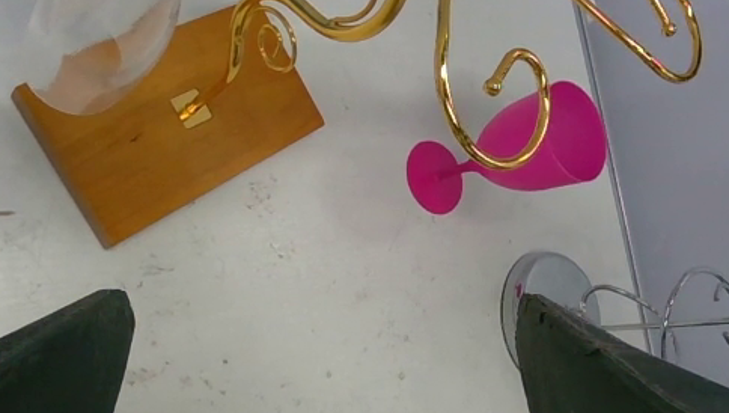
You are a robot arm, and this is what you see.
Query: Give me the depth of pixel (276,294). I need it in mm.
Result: 521 millimeters
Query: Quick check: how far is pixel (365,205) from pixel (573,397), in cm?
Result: 48.6 centimeters
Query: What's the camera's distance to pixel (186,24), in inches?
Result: 19.6 inches
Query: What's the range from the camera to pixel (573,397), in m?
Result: 0.112 meters
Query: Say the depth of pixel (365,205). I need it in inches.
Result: 23.4 inches
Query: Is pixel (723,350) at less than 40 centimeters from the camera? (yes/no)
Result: no
